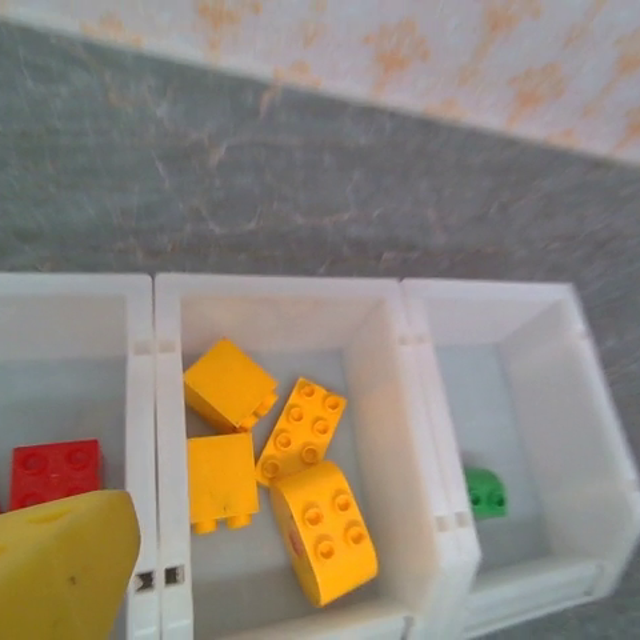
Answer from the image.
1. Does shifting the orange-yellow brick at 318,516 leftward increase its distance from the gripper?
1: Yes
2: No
1
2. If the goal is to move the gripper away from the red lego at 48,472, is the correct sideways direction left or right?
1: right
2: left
1
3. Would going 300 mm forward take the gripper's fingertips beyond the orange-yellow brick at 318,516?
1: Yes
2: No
1
